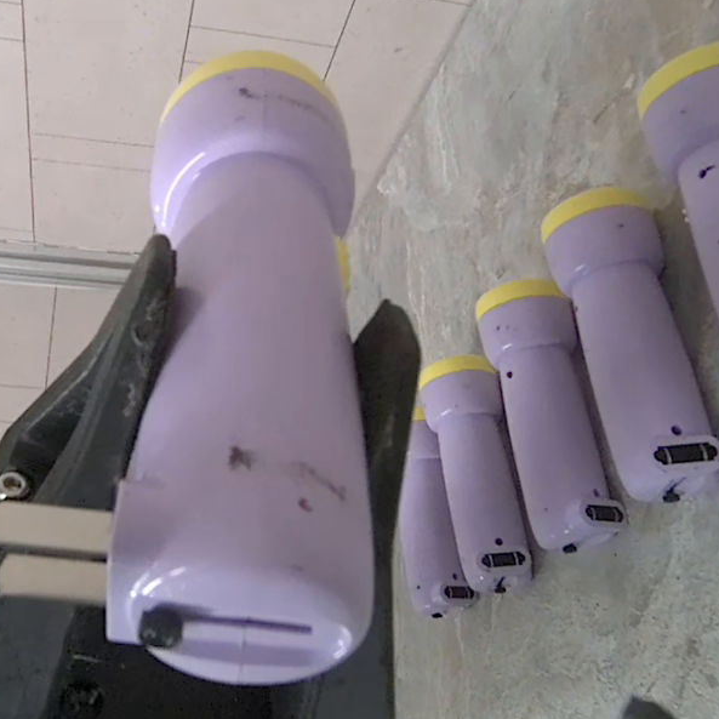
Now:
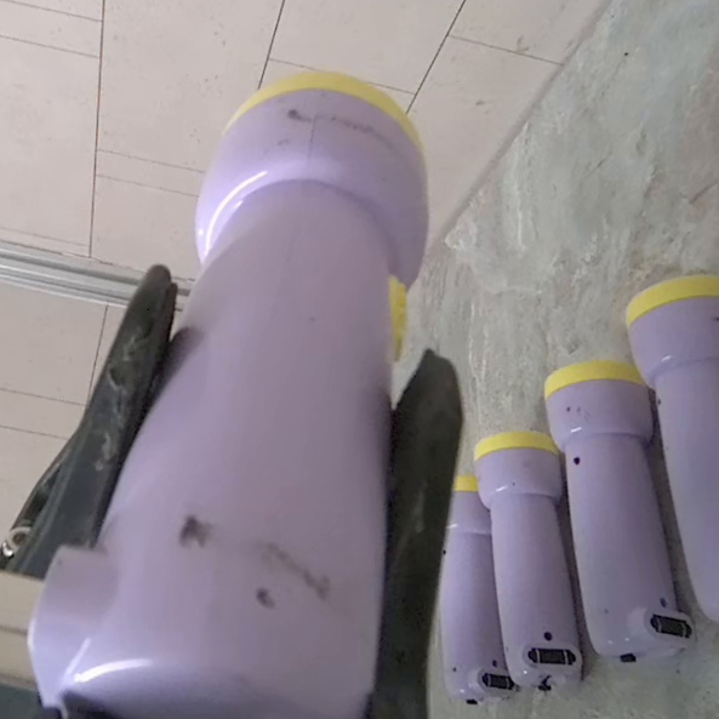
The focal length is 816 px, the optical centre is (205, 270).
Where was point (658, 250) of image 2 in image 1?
[569, 170]
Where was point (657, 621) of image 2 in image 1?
[592, 510]
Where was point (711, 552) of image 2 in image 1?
[631, 439]
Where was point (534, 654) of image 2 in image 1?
[487, 559]
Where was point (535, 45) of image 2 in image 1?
out of view
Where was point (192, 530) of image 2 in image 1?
moved
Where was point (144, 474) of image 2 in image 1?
moved
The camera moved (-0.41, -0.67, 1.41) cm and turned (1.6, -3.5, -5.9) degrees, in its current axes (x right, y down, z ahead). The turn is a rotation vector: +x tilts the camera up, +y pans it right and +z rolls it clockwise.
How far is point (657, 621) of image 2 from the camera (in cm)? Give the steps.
In image 1: (592, 510)
Lens distortion: small, but non-square pixels can throw off triangulation
Depth ≈ 34.7 cm
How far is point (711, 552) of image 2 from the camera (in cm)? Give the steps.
In image 1: (631, 439)
Lens distortion: small, but non-square pixels can throw off triangulation
Depth ≈ 30.0 cm
